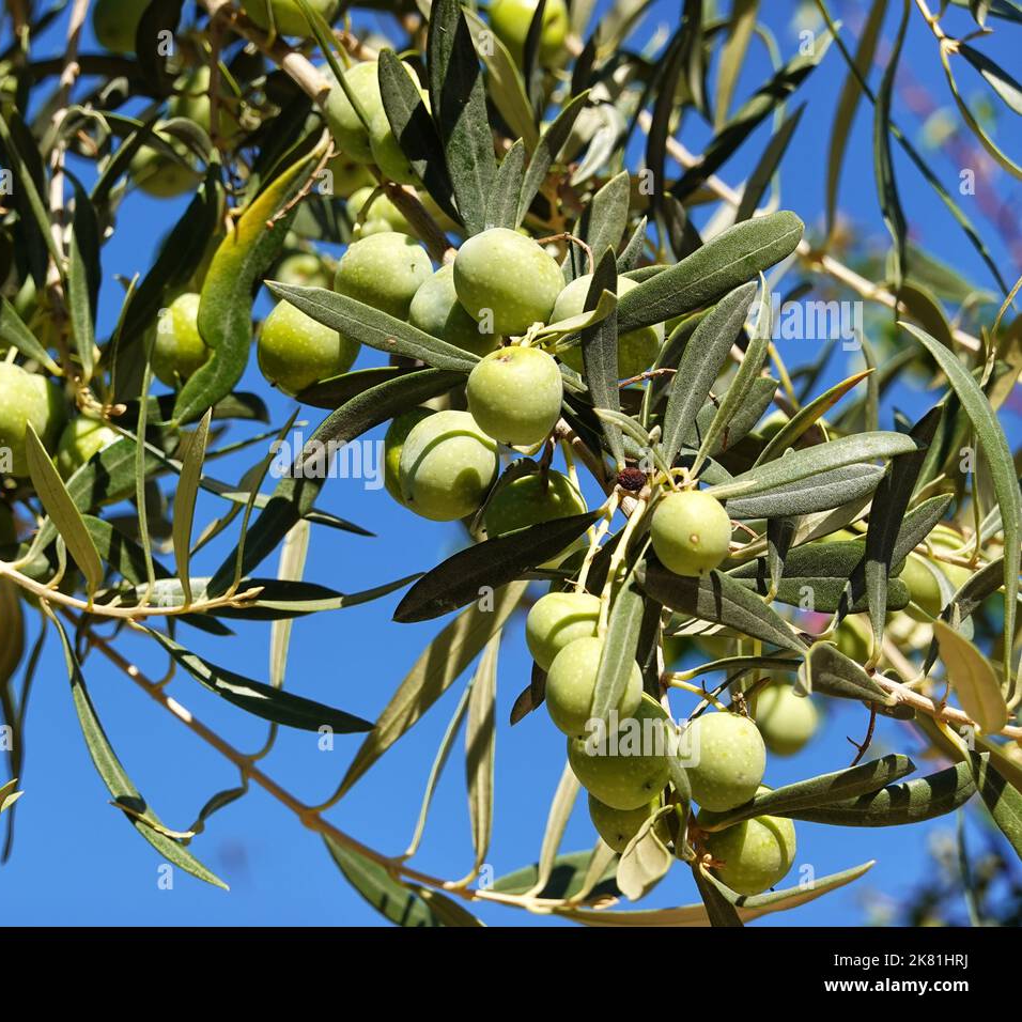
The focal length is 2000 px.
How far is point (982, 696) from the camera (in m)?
0.32
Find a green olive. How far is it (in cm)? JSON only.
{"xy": [8, 415], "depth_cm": 39.9}
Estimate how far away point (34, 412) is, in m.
0.40
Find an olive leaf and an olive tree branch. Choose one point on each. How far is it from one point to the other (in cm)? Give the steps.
Olive leaf: pixel (239, 290), depth ≈ 38.6 cm
Olive tree branch: pixel (305, 809), depth ≈ 42.8 cm
Difference in the image plane ≈ 10.7 cm
Depth difference = 42.8 − 38.6 = 4.2 cm
Straight-line distance = √(difference in the image plane² + depth difference²) = √(10.7² + 4.2²) = 11.5 cm
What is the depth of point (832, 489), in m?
0.32
